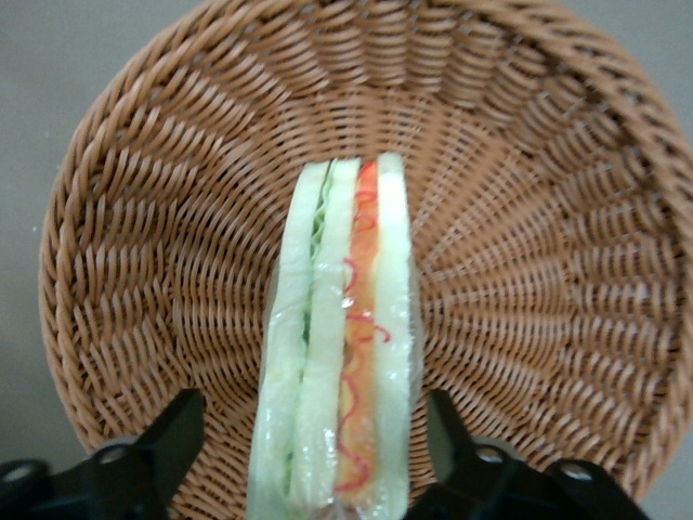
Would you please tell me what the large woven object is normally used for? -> Holding or carrying things
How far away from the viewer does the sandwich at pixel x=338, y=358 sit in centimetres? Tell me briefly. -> Looks like 13.7 cm.
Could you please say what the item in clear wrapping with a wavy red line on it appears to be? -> A wrapped sandwich
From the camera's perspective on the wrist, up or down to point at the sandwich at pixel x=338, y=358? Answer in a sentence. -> That's a move up.
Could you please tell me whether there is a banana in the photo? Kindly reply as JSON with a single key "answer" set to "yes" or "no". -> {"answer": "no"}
